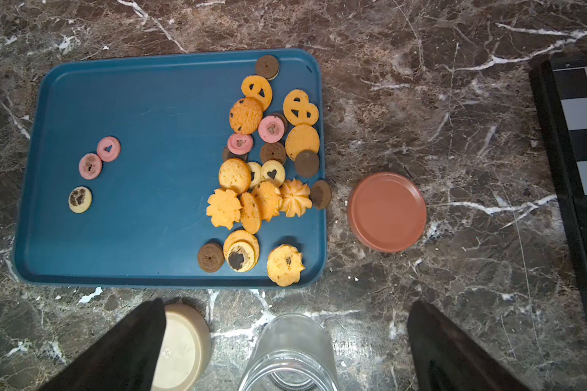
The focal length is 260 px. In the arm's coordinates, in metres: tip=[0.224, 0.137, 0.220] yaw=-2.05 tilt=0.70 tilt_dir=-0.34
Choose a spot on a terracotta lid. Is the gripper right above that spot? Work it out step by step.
Terracotta lid: at (386, 212)
Spot straight below the gripper: (306, 257)
Gap right in the picture ≈ 0.088 m
Gap up in the picture ≈ 0.046 m
Picture right, in the arm's axes = (cos(yaw), sin(yaw)) = (cos(-2.05), sin(-2.05)) = (-0.461, -0.887)
Picture up, in the arm's axes = (-sin(yaw), cos(yaw)) = (0.887, -0.461)
Move = gap right * picture right + gap up * picture up = 0.088 * (-0.461, -0.887) + 0.046 * (0.887, -0.461) = (0.000, -0.099) m
Goal = tip + move = (0.224, 0.137) + (0.000, -0.099) = (0.224, 0.038) m
Distance to move = sqrt(0.000^2 + (-0.099)^2) = 0.099 m
Lined up (within 0.02 m)? 0.099 >= 0.02, so no
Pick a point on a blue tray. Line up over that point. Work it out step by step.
Blue tray: at (158, 248)
Spot straight below the gripper: (306, 257)
Gap right in the picture ≈ -0.176 m
Gap up in the picture ≈ 0.007 m
Picture right, in the arm's axes = (cos(yaw), sin(yaw)) = (cos(-2.05), sin(-2.05)) = (-0.461, -0.887)
Picture up, in the arm's axes = (-sin(yaw), cos(yaw)) = (0.887, -0.461)
Move = gap right * picture right + gap up * picture up = -0.176 * (-0.461, -0.887) + 0.007 * (0.887, -0.461) = (0.087, 0.153) m
Goal = tip + move = (0.224, 0.137) + (0.087, 0.153) = (0.311, 0.290) m
Distance to move = sqrt(0.087^2 + 0.153^2) = 0.176 m
Lined up before moving (within 0.02 m)? 0.176 >= 0.02, so no
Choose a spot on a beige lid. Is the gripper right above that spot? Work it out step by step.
Beige lid: at (183, 349)
Spot straight below the gripper: (306, 257)
Gap right in the picture ≈ -0.133 m
Gap up in the picture ≈ -0.089 m
Picture right, in the arm's axes = (cos(yaw), sin(yaw)) = (cos(-2.05), sin(-2.05)) = (-0.461, -0.887)
Picture up, in the arm's axes = (-sin(yaw), cos(yaw)) = (0.887, -0.461)
Move = gap right * picture right + gap up * picture up = -0.133 * (-0.461, -0.887) + (-0.089) * (0.887, -0.461) = (-0.018, 0.159) m
Goal = tip + move = (0.224, 0.137) + (-0.018, 0.159) = (0.206, 0.296) m
Distance to move = sqrt((-0.018)^2 + 0.159^2) = 0.160 m
Lined up (within 0.02 m)? 0.160 >= 0.02, so no
